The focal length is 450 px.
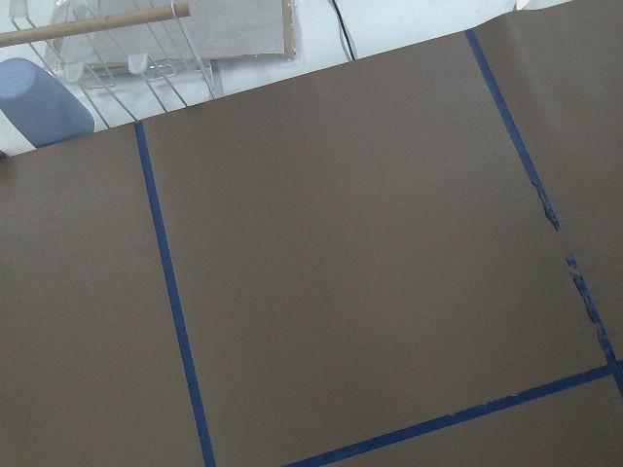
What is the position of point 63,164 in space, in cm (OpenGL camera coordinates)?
(-28.2, 8.1, -51.4)

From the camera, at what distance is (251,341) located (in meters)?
0.46

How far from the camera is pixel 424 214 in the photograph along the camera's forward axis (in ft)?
1.59

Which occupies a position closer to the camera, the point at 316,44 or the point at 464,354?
the point at 464,354

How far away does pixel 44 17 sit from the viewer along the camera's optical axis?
0.69m

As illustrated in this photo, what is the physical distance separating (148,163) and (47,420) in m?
0.28

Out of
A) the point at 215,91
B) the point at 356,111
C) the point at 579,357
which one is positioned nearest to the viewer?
the point at 579,357

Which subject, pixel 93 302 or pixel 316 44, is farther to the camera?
pixel 316 44

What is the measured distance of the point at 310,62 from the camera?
0.65m

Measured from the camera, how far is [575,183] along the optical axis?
1.597ft

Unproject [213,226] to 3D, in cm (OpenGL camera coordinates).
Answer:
(-10.6, 1.1, -49.0)

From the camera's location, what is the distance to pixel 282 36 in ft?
2.15

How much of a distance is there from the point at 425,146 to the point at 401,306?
0.592 feet

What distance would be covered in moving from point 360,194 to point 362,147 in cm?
5.5

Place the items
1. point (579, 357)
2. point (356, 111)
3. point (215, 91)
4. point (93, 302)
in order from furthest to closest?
point (215, 91)
point (356, 111)
point (93, 302)
point (579, 357)

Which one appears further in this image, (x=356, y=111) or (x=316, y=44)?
(x=316, y=44)

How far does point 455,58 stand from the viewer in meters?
0.53

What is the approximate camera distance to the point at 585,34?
20.84 inches

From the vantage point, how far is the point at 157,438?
17.34 inches

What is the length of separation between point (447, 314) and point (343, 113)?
0.25m

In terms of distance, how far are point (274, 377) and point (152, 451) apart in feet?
0.45

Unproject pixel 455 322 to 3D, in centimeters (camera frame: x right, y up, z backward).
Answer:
(14.4, -8.7, -45.7)

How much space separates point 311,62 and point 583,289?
0.45 metres
